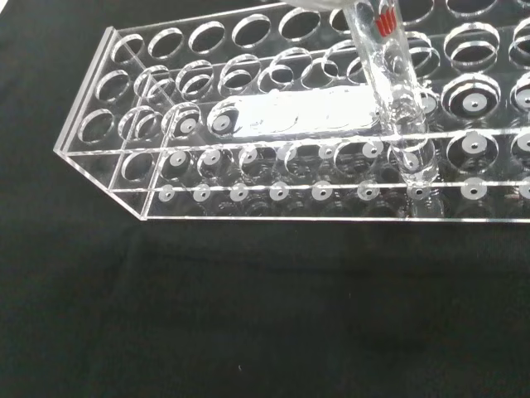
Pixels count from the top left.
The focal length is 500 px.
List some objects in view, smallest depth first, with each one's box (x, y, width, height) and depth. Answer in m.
clear test tube: [344, 0, 94, 185], 0.156 m
clear acrylic tube rack: [55, 0, 475, 222], 0.226 m

